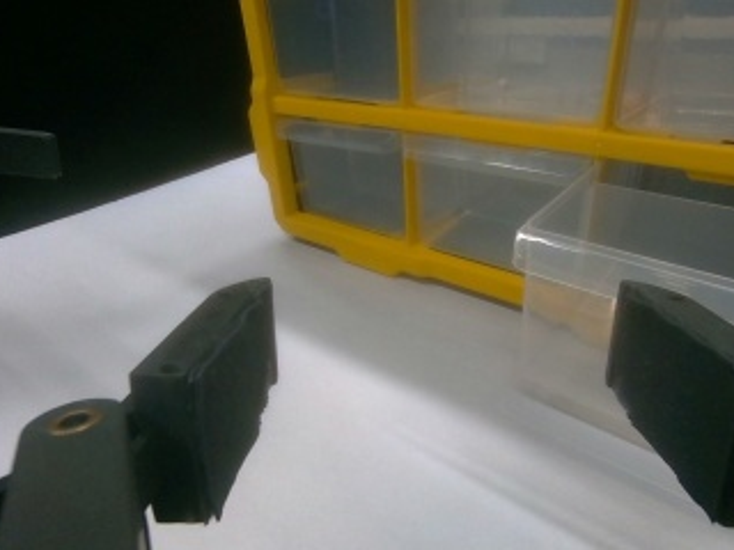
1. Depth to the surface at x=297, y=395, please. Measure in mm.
~269 mm.
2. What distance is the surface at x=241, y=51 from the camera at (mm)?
~610 mm.
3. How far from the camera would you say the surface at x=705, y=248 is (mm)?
~209 mm.
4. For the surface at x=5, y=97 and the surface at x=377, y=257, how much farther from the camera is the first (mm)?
~98 mm.
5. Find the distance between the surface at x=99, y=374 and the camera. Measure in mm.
~298 mm.
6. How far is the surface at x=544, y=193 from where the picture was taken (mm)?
~276 mm.
